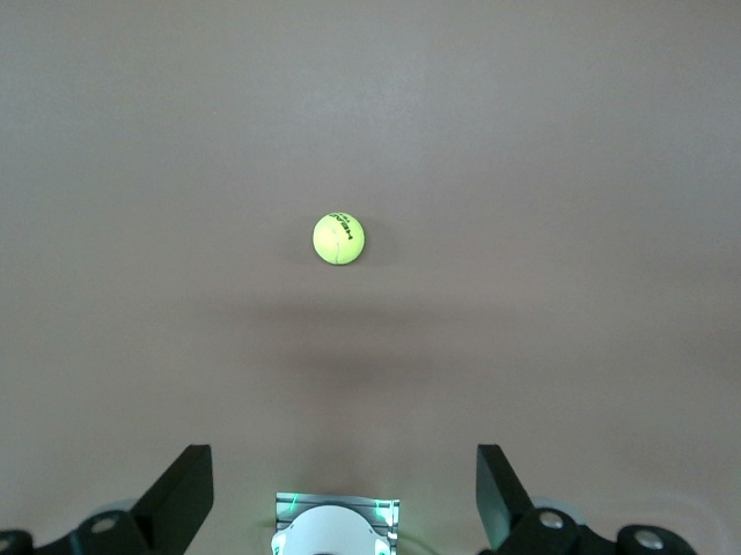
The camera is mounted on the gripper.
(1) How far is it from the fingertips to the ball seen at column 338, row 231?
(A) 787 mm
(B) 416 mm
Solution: B
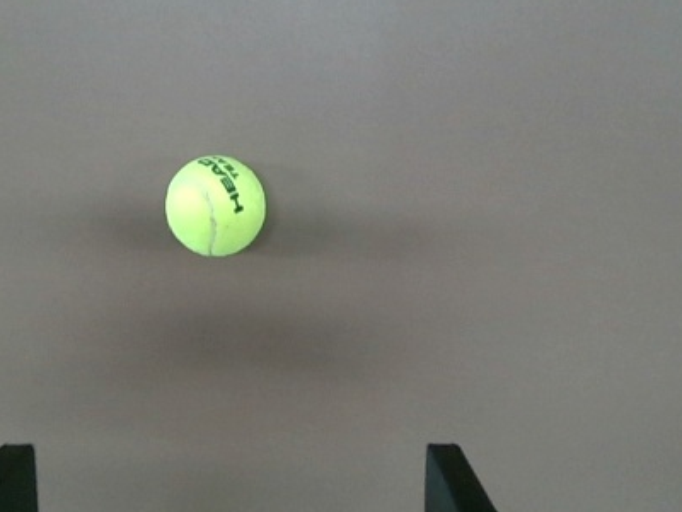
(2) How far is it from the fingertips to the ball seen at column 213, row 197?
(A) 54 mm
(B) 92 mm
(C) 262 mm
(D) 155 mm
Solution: C
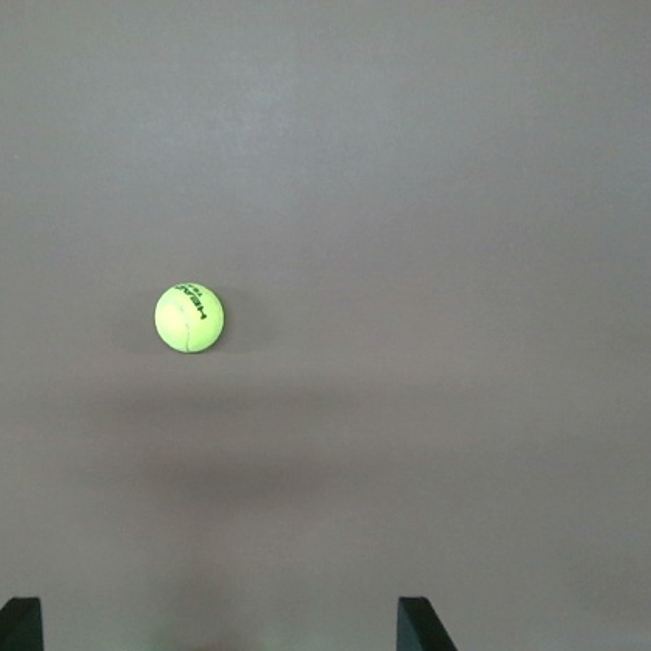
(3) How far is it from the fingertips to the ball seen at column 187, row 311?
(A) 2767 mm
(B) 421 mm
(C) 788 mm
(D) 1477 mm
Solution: B
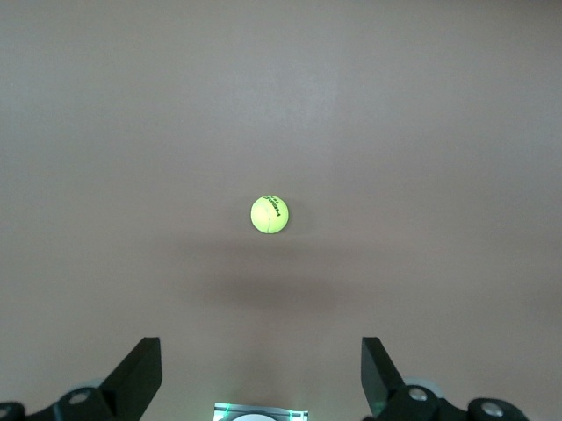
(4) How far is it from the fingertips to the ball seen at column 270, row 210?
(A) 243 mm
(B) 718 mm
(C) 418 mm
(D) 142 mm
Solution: C
